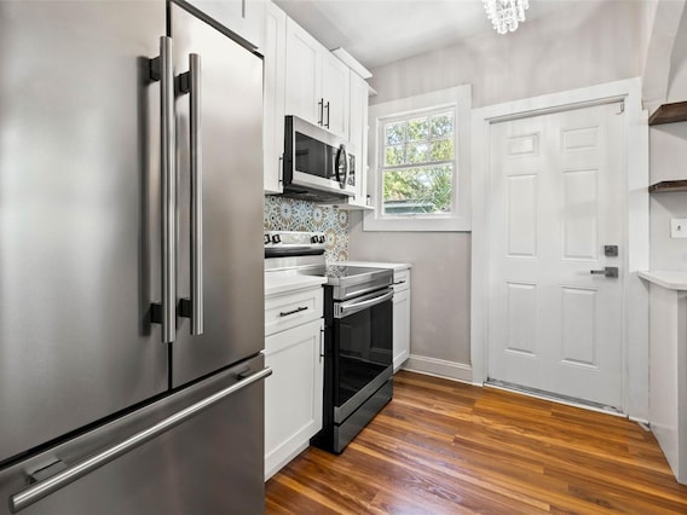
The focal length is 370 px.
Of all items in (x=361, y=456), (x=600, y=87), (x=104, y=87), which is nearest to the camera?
(x=104, y=87)

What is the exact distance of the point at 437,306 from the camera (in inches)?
119

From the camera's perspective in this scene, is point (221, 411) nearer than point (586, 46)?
Yes

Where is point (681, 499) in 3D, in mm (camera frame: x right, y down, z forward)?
(1448, 1040, 1616)

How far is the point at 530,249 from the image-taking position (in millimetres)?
2730

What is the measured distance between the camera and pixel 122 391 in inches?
31.1

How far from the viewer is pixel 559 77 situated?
2575mm

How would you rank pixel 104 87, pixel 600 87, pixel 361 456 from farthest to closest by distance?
1. pixel 600 87
2. pixel 361 456
3. pixel 104 87

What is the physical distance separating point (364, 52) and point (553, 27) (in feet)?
4.43

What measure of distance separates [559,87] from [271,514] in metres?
3.03

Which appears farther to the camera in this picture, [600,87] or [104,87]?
[600,87]

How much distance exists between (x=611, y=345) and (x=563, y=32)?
2.13 m

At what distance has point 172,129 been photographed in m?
0.84

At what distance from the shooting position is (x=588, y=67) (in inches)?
97.8

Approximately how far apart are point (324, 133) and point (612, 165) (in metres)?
1.88

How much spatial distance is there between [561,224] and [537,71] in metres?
1.09

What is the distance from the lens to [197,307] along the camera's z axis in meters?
0.90

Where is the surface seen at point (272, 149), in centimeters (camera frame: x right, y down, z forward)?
(-39, -60, 205)

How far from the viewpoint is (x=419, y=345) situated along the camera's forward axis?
3112 mm

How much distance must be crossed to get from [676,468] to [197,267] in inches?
89.9

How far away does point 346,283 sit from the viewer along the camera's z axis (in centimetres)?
196

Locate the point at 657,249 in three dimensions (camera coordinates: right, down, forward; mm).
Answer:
(1895, -47, 2276)

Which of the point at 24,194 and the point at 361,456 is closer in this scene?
the point at 24,194
